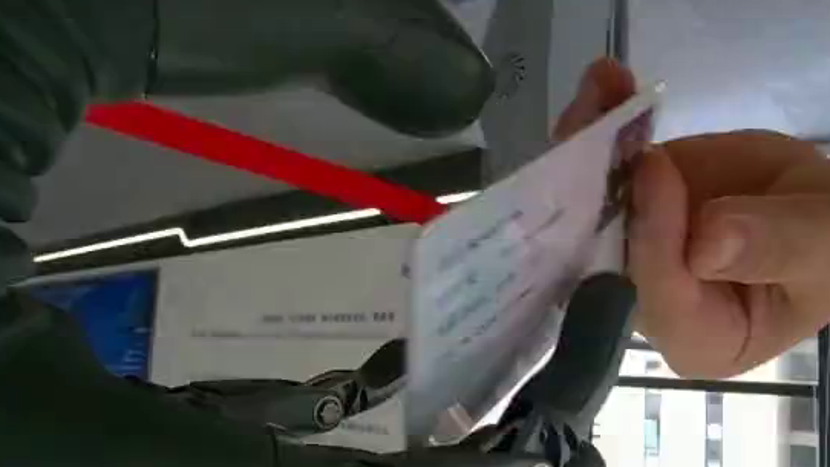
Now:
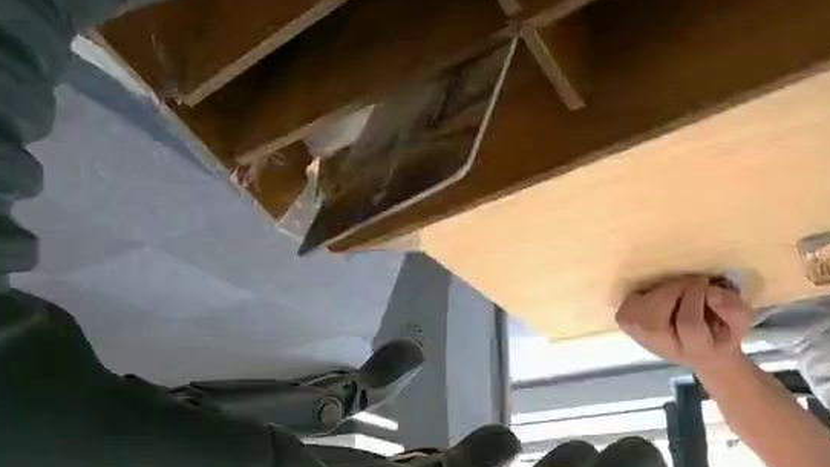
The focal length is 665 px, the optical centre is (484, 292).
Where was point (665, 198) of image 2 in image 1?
out of view
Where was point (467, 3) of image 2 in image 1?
out of view
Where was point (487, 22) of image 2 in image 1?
out of view
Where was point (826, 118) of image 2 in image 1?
out of view
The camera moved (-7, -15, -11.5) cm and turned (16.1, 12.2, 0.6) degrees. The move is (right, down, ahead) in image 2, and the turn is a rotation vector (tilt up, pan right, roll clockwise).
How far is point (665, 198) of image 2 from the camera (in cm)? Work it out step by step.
Same point in image 1: out of view, so can't triangulate
Depth ≈ 44.5 cm
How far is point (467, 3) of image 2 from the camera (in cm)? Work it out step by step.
Same point in image 1: out of view, so can't triangulate
Depth ≈ 15.7 cm
